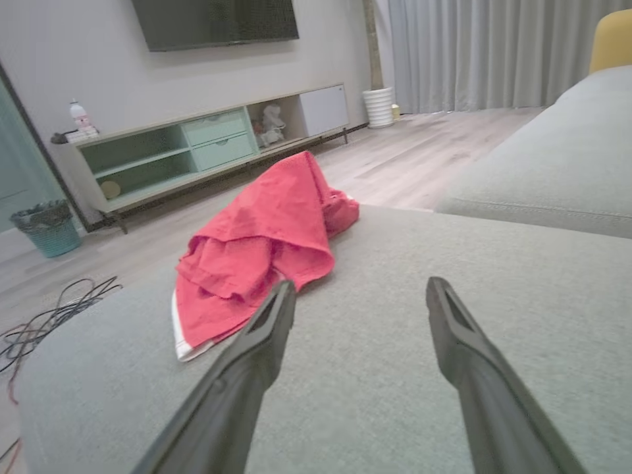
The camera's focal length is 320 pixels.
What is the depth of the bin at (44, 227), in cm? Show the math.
Physical size ≈ 27.7 cm
Edge pixels: (36, 205), (55, 256)
Apparent size = √((55 − 36)² + (256 − 205)²) = 54 px
Depth = focal length × physical size / apparent size = 320 × 27.7 / 54 = 164.1 cm
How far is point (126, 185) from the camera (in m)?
1.903
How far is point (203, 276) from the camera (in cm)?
32.9
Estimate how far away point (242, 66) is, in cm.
236.1
